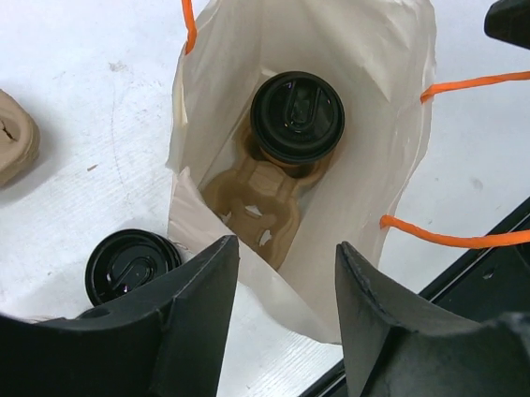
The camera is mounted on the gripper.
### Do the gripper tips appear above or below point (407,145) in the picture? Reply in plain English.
The gripper tips appear below point (407,145) in the picture.

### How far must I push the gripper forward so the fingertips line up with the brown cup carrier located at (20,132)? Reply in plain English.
Along where the gripper points, the separation between its tips and the brown cup carrier located at (20,132) is 20.7cm.

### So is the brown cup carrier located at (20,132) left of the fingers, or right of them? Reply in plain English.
In this image, the brown cup carrier located at (20,132) sits on the gripper's left.

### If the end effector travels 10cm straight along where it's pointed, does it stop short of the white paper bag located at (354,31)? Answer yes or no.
Yes

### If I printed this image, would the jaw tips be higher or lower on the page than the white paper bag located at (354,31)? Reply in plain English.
The jaw tips are lower in the image.

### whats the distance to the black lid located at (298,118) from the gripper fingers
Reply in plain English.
The gap from the gripper tips to the black lid located at (298,118) is around 20.8cm.

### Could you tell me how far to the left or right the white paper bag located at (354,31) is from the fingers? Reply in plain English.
The TCP must translate sideways to align with the white paper bag located at (354,31), by 4.3cm right.

